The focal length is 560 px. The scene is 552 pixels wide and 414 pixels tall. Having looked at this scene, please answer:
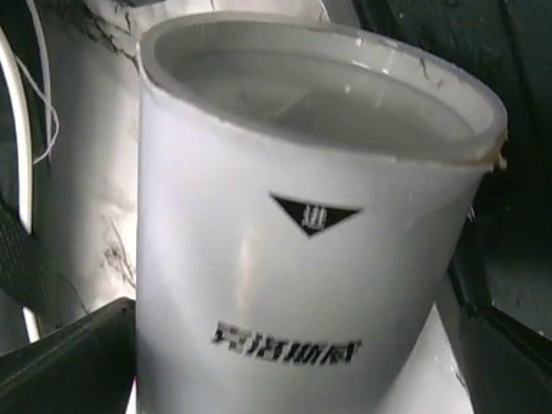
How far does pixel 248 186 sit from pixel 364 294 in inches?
1.07

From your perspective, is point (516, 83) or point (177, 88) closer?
point (177, 88)

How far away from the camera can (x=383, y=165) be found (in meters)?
0.079

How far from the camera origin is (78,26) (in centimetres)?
17.5

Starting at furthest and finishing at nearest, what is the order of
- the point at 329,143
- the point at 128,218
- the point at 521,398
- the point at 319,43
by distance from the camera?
the point at 128,218, the point at 319,43, the point at 521,398, the point at 329,143

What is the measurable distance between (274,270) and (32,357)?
0.051 meters

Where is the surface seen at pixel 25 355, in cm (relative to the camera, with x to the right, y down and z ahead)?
(-4.6, 2.8, 10.5)

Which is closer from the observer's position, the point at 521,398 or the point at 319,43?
the point at 521,398

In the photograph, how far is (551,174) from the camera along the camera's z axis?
0.413 feet

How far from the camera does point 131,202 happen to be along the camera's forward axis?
19.4 cm

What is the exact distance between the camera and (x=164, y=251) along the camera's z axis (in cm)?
9.8

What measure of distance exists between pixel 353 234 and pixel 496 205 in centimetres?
6.9

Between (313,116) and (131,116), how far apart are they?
93mm

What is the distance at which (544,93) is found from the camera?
120 millimetres

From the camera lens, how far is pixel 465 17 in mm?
124

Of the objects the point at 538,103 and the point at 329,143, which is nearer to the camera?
the point at 329,143

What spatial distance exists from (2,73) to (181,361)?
8.3 cm

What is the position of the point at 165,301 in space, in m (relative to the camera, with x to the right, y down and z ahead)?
(-0.020, 0.017, 0.103)

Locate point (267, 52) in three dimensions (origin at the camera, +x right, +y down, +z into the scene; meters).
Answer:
(-0.002, -0.031, 0.117)

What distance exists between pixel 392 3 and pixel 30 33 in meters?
0.087

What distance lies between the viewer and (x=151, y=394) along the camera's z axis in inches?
4.72

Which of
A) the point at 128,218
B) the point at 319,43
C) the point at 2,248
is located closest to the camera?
the point at 319,43

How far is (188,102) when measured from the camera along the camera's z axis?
8.2cm
